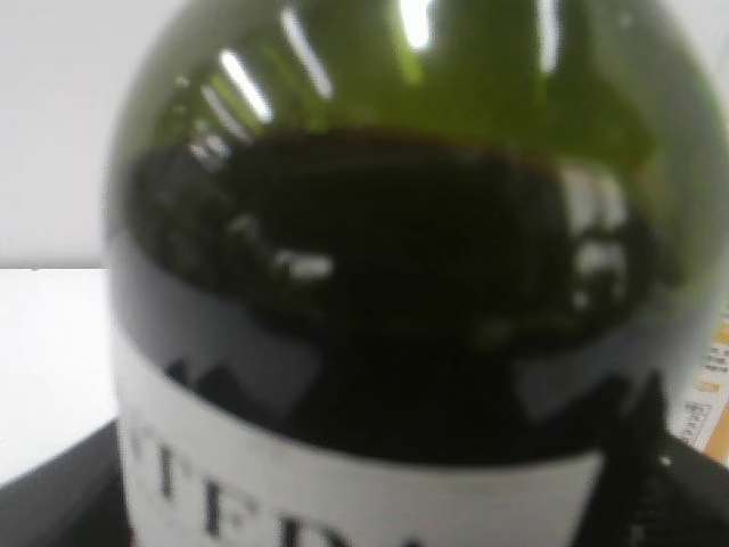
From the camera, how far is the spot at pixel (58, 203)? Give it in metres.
About 0.288 metres.
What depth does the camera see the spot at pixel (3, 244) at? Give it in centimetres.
Around 28.8 centimetres.
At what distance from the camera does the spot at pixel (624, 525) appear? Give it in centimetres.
Depth: 8.8 centimetres.
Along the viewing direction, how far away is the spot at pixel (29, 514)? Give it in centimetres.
Maybe 6.5 centimetres.
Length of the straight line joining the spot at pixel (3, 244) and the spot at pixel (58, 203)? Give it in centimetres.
Somewhere around 3.5 centimetres.
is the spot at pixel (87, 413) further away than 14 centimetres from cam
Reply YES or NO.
YES
